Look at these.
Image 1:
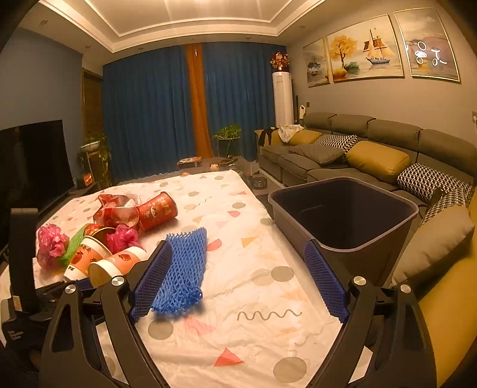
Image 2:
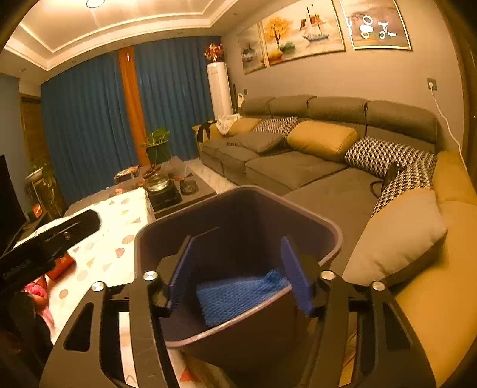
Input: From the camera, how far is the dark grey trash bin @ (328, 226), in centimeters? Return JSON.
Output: {"value_cm": 20}
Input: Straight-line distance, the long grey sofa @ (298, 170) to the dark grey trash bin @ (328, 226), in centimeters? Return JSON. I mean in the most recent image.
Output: {"value_cm": 108}
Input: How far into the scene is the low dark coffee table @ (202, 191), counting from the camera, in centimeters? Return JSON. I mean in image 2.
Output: {"value_cm": 109}
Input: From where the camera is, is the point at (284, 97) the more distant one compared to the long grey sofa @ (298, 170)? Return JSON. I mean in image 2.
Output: {"value": true}
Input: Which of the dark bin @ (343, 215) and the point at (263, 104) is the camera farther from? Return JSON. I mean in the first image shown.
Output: {"value": "point at (263, 104)"}
